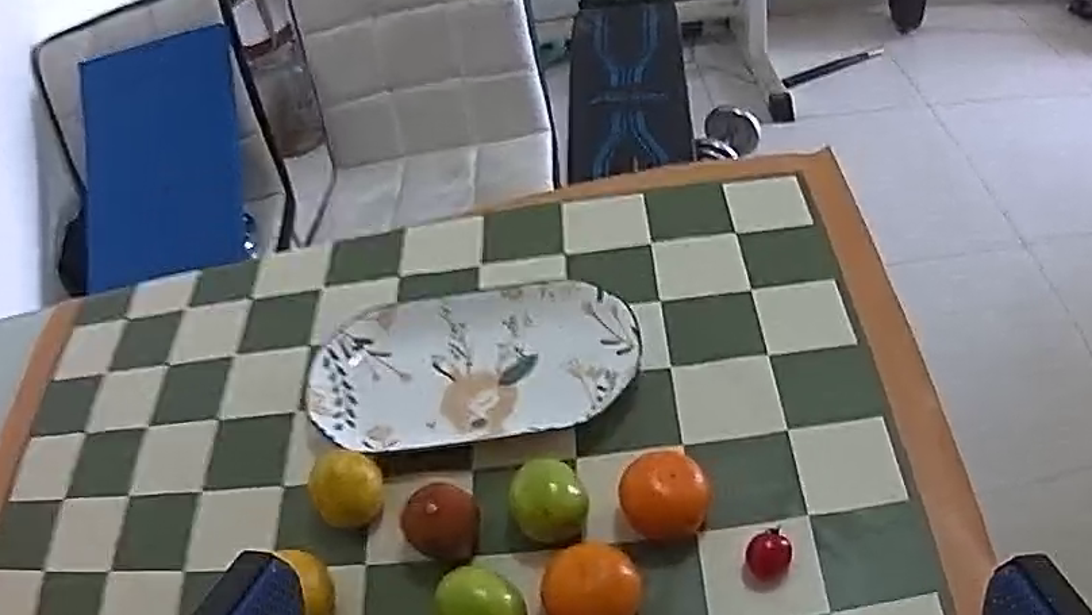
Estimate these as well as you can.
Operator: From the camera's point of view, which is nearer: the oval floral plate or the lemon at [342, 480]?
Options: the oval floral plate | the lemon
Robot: the lemon
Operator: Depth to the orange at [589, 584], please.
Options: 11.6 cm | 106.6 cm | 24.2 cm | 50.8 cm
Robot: 50.8 cm
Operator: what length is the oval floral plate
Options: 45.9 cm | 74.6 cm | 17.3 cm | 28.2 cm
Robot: 28.2 cm
